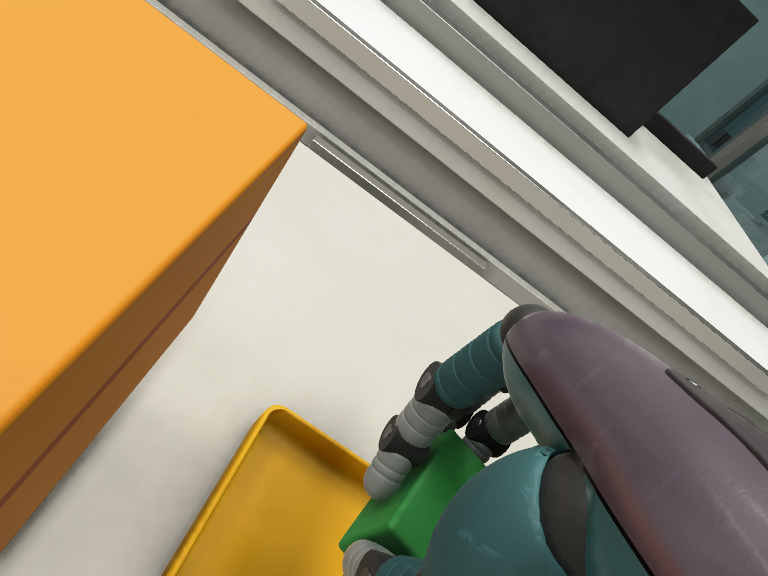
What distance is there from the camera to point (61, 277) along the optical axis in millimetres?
88

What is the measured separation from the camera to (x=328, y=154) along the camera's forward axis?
57.4 centimetres

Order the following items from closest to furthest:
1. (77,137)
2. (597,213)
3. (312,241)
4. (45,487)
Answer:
(77,137), (45,487), (312,241), (597,213)

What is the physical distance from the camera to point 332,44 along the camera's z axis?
523 mm

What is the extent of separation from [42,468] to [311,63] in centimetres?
52.7

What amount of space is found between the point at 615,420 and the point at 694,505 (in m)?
0.020

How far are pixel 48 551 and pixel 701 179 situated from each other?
4.683 ft

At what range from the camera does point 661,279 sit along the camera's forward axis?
698 mm

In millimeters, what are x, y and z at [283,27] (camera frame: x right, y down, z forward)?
(-106, -275, 529)

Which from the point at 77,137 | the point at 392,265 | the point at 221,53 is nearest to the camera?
the point at 77,137

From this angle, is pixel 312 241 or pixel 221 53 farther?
pixel 221 53

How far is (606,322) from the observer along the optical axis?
67.5 centimetres

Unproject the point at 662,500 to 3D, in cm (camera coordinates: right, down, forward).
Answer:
(4.1, 3.1, 7.3)

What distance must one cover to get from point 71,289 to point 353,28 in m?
0.586

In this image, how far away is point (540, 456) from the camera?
0.313 feet

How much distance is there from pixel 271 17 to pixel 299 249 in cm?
28.2

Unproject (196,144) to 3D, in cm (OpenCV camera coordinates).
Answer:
(-4.9, -3.7, 13.0)

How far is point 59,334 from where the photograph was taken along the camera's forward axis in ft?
0.269

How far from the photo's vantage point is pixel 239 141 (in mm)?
141

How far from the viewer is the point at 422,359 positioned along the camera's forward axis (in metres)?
0.414

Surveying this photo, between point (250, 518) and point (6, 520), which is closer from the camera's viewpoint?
point (6, 520)

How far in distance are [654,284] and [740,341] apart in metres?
0.257
